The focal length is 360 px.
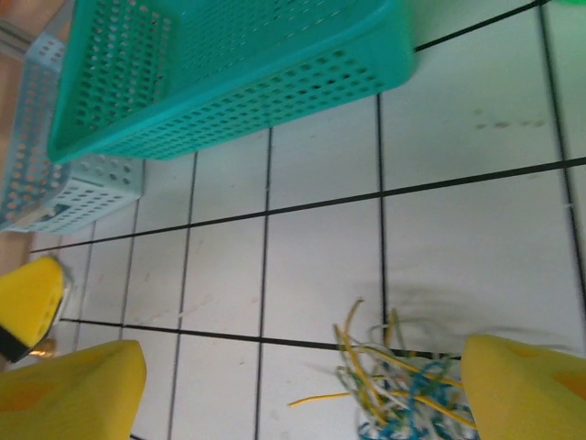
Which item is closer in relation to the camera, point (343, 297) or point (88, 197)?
point (343, 297)

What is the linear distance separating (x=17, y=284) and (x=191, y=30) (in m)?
0.326

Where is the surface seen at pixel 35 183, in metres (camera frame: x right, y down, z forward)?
(-0.360, -0.056, 0.501)

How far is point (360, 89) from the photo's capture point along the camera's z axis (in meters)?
0.239

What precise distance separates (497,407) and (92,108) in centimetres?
40.6

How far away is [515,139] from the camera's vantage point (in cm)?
19.9

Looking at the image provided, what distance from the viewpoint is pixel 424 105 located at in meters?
0.235

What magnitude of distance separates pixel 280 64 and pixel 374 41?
51mm

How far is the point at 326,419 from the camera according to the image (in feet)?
0.760

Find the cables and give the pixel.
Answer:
[403,386]

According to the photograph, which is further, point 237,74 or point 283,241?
point 283,241

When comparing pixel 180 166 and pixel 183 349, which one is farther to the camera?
pixel 180 166

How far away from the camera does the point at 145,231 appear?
400 mm

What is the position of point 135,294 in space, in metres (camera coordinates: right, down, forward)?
(-0.169, 0.076, 0.387)

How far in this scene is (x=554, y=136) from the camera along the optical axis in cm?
18.9

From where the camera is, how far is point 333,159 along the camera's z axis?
0.270 m

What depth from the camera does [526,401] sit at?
68 mm

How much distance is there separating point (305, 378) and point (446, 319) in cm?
10.4
